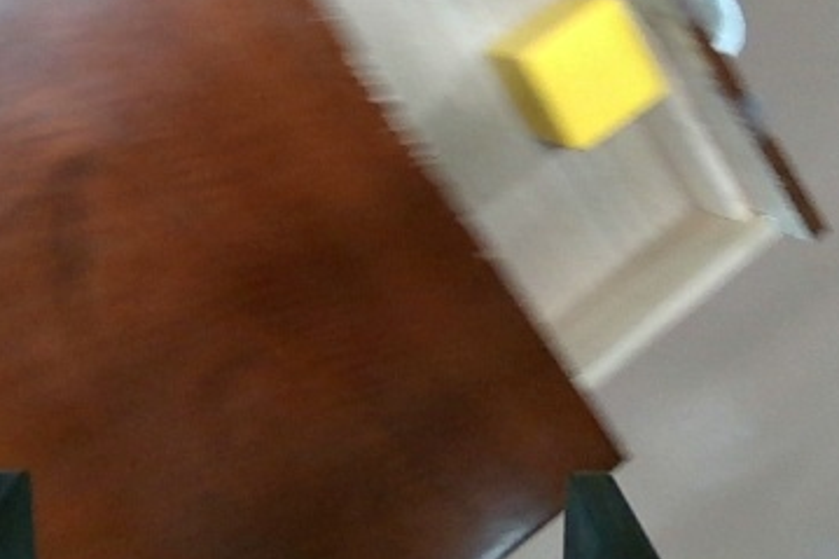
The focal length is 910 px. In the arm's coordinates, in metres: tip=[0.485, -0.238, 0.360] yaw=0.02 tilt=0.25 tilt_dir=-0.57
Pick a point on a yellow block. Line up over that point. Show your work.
Yellow block: at (576, 66)
Where the gripper would land: (234, 246)
Gap right in the image: about 0.149 m
Gap up in the image: about 0.051 m
Image right, in the arm's axes = (cos(yaw), sin(yaw)) = (cos(0.02), sin(0.02)) = (1.000, 0.020)
Image up, in the arm's axes = (-sin(yaw), cos(yaw)) = (-0.020, 1.000)
Move = gap right * image right + gap up * image up = 0.149 * (1.000, 0.020) + 0.051 * (-0.020, 1.000) = (0.148, 0.054) m
New position = tip + move = (0.485, -0.238) + (0.148, 0.054) = (0.633, -0.184) m
Length of the move = sqrt(0.148^2 + 0.054^2) = 0.158 m
Lined up before the move (within 0.02 m)? 0.158 >= 0.02, so no
